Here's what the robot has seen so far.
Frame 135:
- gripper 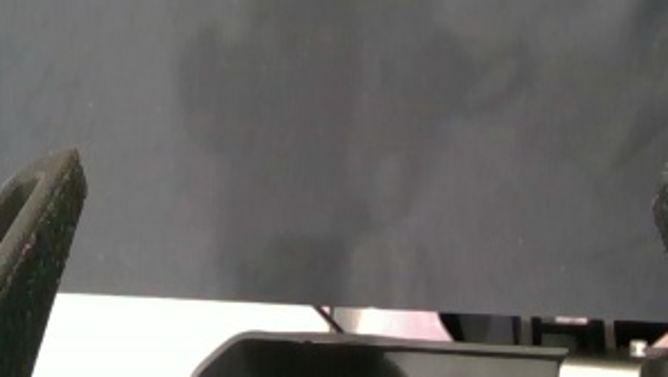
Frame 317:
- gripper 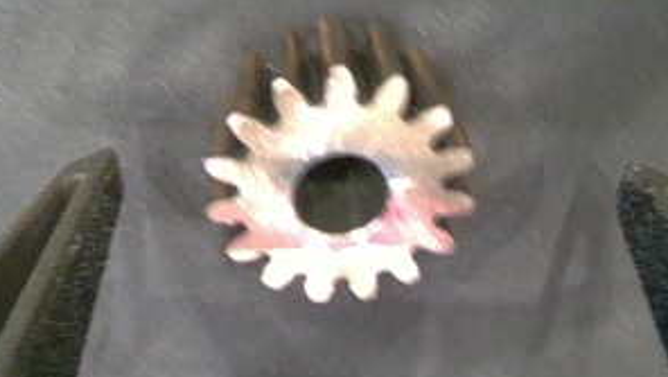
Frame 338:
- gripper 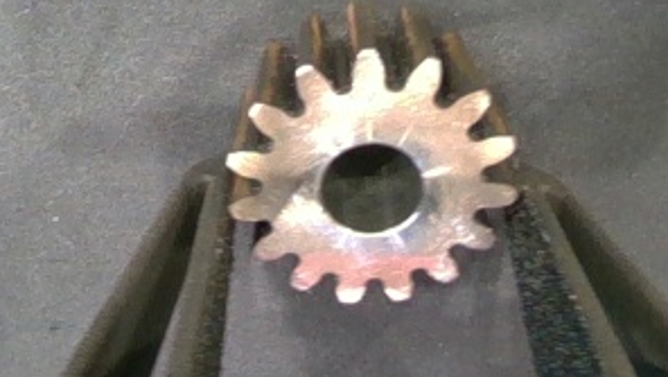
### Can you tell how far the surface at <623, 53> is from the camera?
Around 12.3 cm

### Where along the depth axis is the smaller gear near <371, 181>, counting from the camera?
Around 11.6 cm

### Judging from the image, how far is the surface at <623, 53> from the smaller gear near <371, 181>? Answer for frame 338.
Around 4.8 cm

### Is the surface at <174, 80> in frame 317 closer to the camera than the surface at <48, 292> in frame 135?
No

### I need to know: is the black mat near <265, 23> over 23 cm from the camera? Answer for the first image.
Yes

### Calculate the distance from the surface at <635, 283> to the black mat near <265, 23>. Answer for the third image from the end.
Around 23.8 cm

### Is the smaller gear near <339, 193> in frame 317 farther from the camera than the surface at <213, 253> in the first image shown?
No

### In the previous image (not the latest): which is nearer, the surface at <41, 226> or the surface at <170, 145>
The surface at <41, 226>

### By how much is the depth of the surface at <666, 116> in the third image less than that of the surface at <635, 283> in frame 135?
26.7 cm

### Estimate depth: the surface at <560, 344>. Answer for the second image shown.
Around 16.7 cm

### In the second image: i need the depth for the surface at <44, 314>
Around 8.5 cm

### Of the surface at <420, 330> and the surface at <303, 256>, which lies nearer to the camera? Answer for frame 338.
The surface at <303, 256>

